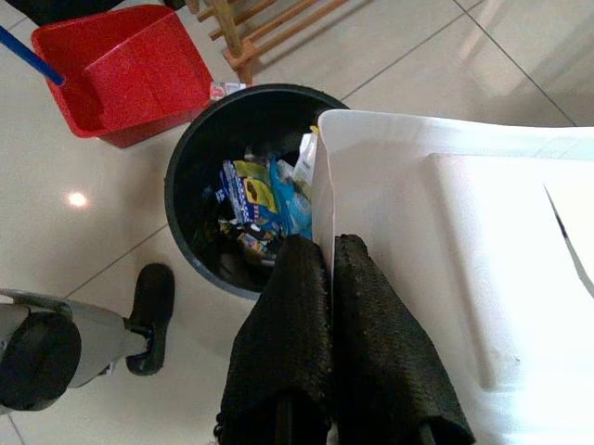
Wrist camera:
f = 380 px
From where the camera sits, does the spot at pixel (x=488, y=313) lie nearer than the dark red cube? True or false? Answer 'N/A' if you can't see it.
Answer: N/A
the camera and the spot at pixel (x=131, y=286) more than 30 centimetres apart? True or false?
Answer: True
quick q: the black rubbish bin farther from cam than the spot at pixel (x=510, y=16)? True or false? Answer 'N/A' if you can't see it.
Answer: False
